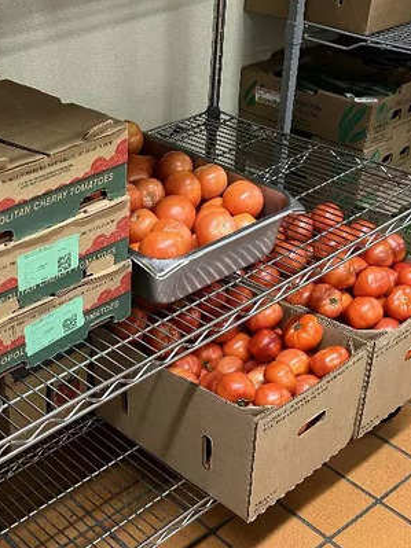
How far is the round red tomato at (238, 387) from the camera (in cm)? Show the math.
Edge pixels: (215, 387), (257, 387)
Physical size ≈ 8.4 cm
Size in pixels = 257 − 215 = 42 px
Focal length ≈ 830 px
Depth = focal length × physical size ÷ size in pixels = 830 × 8.4 ÷ 42 = 166.0 cm
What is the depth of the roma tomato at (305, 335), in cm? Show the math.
Edge pixels: (284, 332), (323, 332)
Physical size ≈ 8.6 cm
Size in pixels = 323 − 284 = 39 px
Depth = focal length × physical size ÷ size in pixels = 830 × 8.6 ÷ 39 = 183.0 cm
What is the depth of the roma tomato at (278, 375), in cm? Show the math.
Edge pixels: (264, 369), (296, 379)
Physical size ≈ 6.9 cm
Size in pixels = √((296 − 264)² + (379 − 369)²) = 34 px
Depth = focal length × physical size ÷ size in pixels = 830 × 6.9 ÷ 34 = 168.4 cm
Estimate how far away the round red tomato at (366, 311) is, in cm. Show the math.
Edge pixels: (344, 313), (383, 313)
Physical size ≈ 8.9 cm
Size in pixels = 383 − 344 = 39 px
Depth = focal length × physical size ÷ size in pixels = 830 × 8.9 ÷ 39 = 189.4 cm
